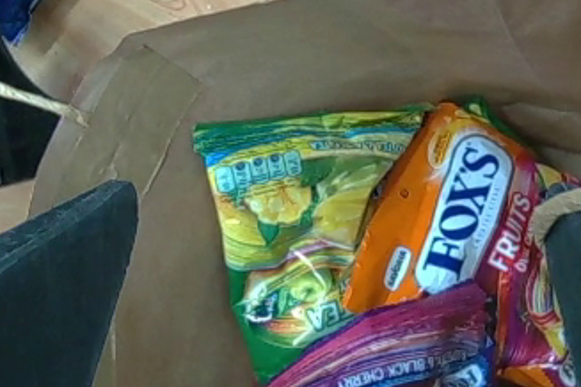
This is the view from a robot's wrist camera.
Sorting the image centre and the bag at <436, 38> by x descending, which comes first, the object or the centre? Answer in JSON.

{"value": "the object"}

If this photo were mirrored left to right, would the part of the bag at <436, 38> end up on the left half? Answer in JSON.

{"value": "yes"}

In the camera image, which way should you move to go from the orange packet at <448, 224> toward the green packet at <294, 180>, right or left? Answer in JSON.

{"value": "left"}

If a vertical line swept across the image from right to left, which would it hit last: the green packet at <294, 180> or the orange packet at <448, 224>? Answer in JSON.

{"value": "the green packet"}

